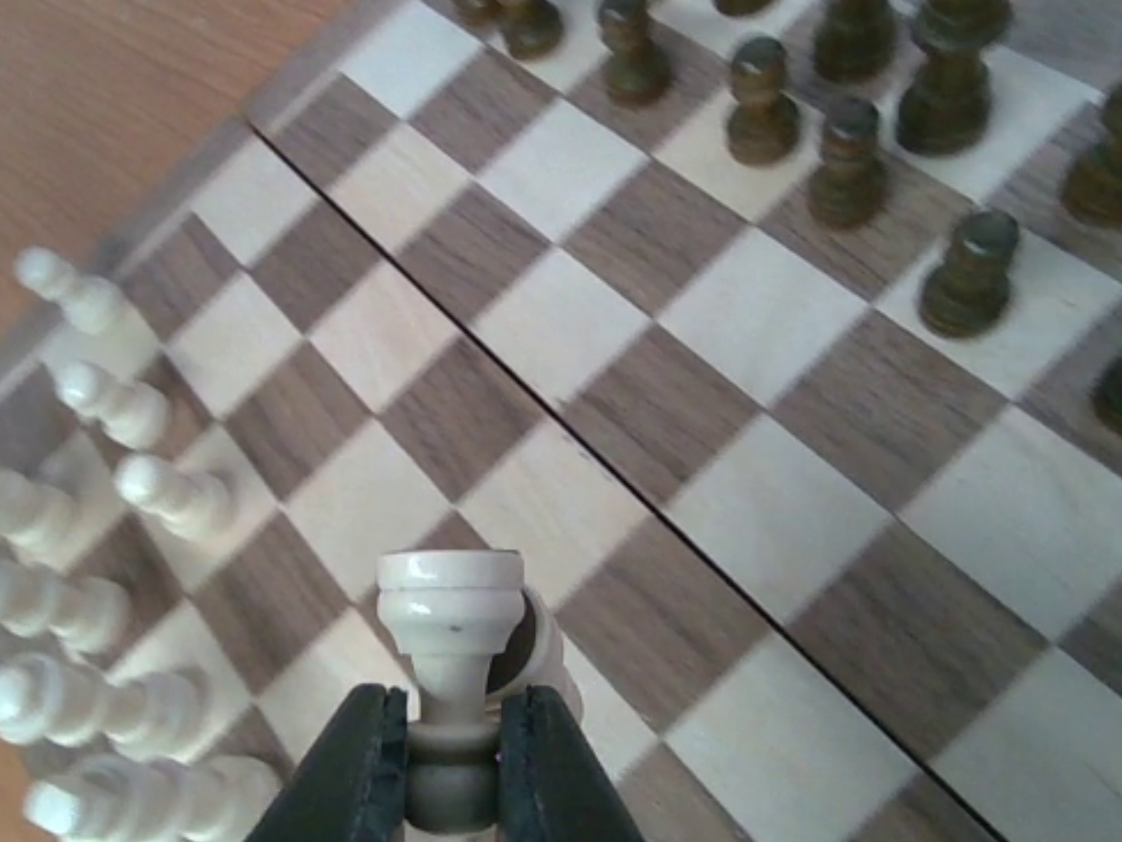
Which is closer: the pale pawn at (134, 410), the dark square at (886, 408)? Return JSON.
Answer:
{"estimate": "dark square"}
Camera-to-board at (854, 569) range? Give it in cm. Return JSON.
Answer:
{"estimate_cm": 16}
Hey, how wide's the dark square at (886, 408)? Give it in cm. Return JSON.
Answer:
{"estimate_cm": 3}
